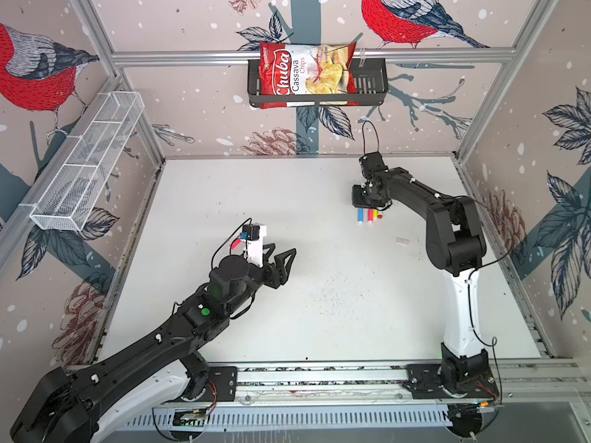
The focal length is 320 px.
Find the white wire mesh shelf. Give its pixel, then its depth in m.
(98, 141), 0.848 m
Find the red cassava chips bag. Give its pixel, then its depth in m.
(294, 76), 0.896 m
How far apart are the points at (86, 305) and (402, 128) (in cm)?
115.4
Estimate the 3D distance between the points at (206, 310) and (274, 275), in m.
0.15
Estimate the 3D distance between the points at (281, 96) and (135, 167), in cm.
61.3
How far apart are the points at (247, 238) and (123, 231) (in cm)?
62.2
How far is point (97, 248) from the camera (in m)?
0.90
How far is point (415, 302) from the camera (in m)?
0.88
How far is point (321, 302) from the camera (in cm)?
88.0
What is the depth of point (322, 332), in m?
0.83
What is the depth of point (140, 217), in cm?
112.3
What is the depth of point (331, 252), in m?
0.98
